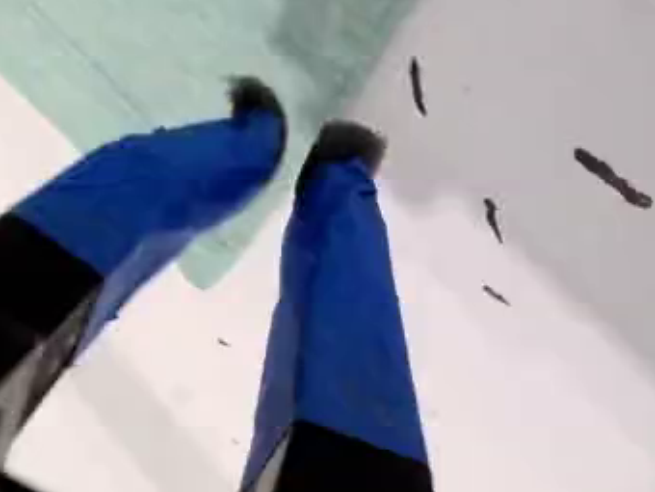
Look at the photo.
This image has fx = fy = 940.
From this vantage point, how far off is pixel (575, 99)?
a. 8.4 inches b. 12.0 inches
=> a. 8.4 inches
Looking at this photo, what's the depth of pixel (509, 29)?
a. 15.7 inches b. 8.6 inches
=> b. 8.6 inches
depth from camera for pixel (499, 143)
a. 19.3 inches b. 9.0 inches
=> b. 9.0 inches
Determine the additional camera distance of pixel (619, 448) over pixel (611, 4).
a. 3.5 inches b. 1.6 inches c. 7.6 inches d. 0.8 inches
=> b. 1.6 inches
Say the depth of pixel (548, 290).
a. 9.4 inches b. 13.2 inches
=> a. 9.4 inches
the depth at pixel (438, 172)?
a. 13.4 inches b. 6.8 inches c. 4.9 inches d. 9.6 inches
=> d. 9.6 inches
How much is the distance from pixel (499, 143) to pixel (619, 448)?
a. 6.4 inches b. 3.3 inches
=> b. 3.3 inches
